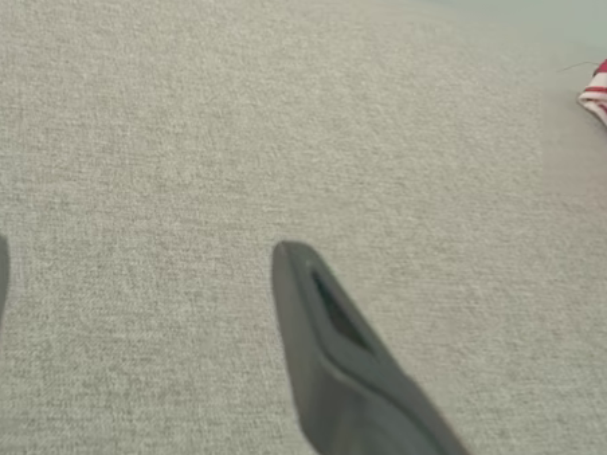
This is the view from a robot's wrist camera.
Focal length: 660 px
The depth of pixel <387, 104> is 13.4 in.
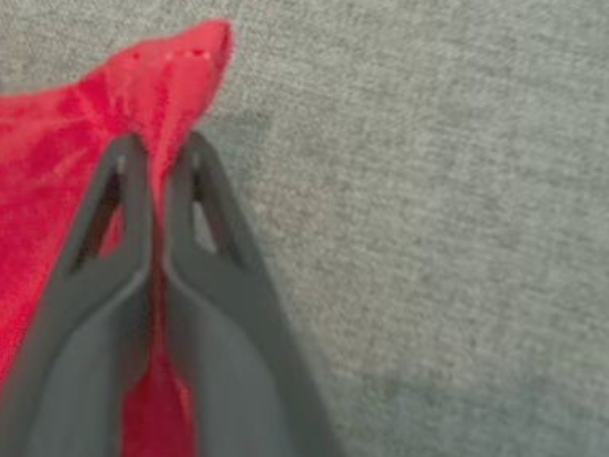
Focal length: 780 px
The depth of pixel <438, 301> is 4.6 in.
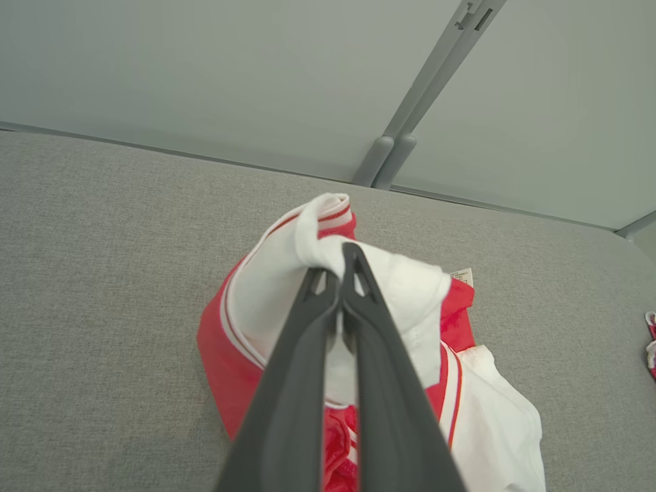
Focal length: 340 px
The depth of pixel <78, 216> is 10.5 in.
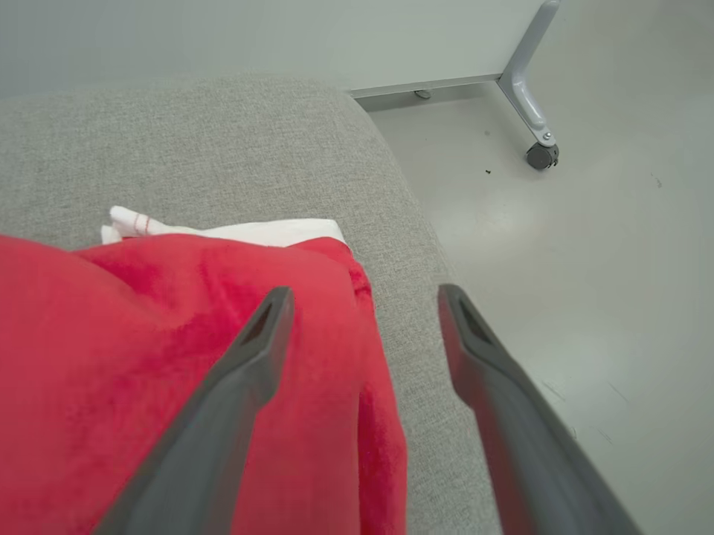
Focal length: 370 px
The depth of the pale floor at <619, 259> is 28.5 in.
